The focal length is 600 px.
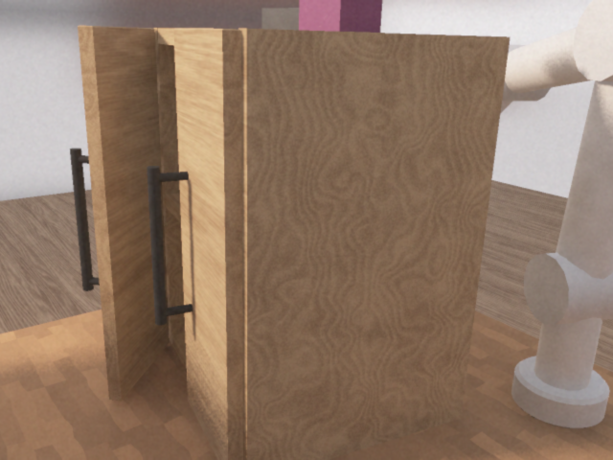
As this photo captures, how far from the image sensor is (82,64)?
526 mm

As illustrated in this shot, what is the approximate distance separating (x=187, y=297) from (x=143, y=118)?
196 millimetres

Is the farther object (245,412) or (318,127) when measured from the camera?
(245,412)

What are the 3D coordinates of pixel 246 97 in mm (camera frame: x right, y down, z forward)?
(-42, -94, 420)

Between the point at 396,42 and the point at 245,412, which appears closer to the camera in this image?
the point at 396,42

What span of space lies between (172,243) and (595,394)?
0.489 meters

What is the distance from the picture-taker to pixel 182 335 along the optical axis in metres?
0.744

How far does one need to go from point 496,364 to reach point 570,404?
0.134m

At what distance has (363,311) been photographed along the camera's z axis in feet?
1.721

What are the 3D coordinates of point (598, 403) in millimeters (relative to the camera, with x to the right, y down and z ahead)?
(295, 176, 607)

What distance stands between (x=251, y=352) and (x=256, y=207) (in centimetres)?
12.2

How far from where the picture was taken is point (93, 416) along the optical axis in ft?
1.997

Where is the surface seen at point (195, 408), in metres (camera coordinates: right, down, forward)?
(-0.112, 0.181, 0.605)

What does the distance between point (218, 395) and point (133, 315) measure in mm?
173

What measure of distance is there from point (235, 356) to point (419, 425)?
0.737ft

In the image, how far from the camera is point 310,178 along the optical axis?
462 millimetres

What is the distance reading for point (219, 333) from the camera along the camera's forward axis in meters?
0.496

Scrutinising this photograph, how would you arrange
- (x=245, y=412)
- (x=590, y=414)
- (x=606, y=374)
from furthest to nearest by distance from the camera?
(x=606, y=374) > (x=590, y=414) > (x=245, y=412)

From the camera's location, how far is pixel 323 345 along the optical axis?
1.692 ft

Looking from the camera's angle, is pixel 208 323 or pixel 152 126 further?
pixel 152 126

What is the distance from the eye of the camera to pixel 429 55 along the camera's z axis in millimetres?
477

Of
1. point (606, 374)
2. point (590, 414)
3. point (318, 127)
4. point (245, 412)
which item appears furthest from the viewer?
point (606, 374)

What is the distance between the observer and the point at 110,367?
24.41 inches
